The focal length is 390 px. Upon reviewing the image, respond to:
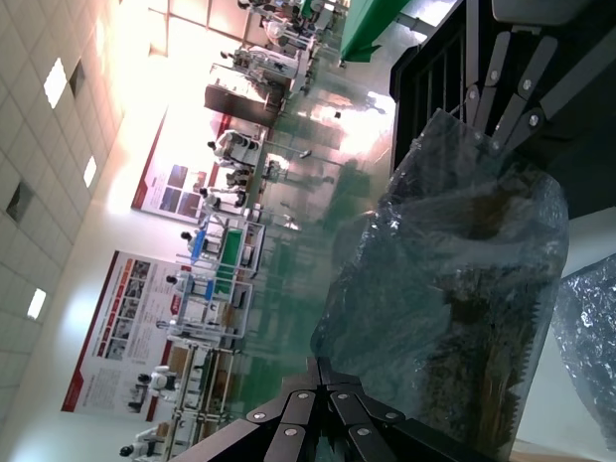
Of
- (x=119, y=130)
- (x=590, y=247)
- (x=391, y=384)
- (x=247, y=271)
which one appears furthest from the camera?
(x=119, y=130)

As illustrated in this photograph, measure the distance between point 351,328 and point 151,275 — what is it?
23.367ft

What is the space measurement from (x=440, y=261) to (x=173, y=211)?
24.607 feet

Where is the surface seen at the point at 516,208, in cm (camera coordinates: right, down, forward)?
(9.6, -1.1, 18.0)

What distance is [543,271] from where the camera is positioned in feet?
0.574

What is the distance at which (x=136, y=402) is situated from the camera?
629.0cm

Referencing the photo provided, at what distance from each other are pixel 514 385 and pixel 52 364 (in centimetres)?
754.8

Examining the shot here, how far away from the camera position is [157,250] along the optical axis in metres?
6.972

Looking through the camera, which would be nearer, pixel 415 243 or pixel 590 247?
pixel 415 243

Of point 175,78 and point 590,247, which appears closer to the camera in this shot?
point 590,247

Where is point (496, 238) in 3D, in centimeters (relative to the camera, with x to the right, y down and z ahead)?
(8.5, 0.4, 17.7)

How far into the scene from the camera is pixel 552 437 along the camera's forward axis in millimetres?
436

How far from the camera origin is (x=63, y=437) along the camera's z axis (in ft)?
19.577

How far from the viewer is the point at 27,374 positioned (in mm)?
6008

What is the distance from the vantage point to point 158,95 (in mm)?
7557

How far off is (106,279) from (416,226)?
7.329 meters

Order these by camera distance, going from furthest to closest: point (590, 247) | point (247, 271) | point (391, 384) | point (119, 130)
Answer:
point (119, 130)
point (247, 271)
point (590, 247)
point (391, 384)

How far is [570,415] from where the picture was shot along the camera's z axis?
0.422 meters

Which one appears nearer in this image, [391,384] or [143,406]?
[391,384]

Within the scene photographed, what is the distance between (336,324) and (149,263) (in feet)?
23.546

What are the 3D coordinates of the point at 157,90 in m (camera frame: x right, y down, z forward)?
(-2.955, -2.752, 7.558)

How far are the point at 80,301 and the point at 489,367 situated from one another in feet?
24.471

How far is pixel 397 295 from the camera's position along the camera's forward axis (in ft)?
0.555
